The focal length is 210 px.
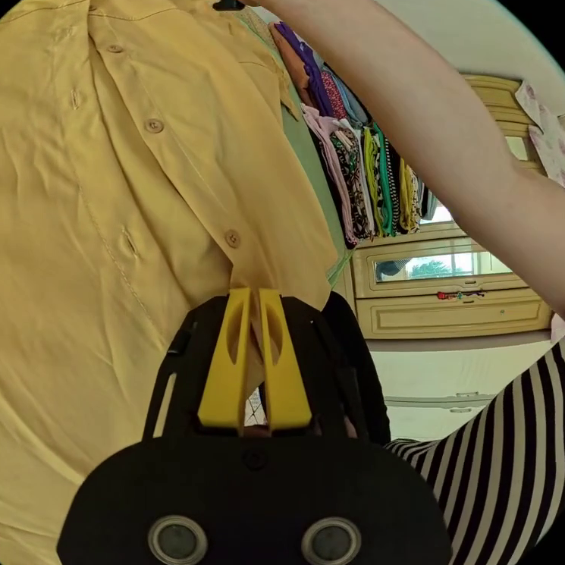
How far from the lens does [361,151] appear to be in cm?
59.1

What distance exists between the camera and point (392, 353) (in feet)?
5.683

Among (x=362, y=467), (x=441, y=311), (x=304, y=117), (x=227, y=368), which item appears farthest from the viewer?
(x=441, y=311)

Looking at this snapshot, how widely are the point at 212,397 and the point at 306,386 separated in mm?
33

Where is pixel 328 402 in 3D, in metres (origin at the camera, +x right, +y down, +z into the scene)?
(0.017, 0.040, 0.065)

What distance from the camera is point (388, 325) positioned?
69.18 inches

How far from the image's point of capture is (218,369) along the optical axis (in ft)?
0.240

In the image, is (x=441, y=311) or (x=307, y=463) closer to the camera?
(x=307, y=463)

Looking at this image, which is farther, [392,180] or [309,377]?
[392,180]

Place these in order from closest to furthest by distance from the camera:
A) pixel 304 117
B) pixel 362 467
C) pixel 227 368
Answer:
1. pixel 362 467
2. pixel 227 368
3. pixel 304 117

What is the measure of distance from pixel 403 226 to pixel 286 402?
2.232 feet

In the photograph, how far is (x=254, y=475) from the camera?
0.039 metres

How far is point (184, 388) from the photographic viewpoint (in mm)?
64

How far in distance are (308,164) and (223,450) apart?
1.977 feet

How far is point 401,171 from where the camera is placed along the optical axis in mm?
560

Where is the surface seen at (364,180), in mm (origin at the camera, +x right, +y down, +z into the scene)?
(263, -320, 617)

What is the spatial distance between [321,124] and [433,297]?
154.3cm

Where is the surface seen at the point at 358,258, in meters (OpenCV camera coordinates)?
(0.623, -0.202, 1.708)

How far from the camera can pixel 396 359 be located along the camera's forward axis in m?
1.725

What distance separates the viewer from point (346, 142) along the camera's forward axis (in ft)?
1.916

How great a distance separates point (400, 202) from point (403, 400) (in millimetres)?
1990
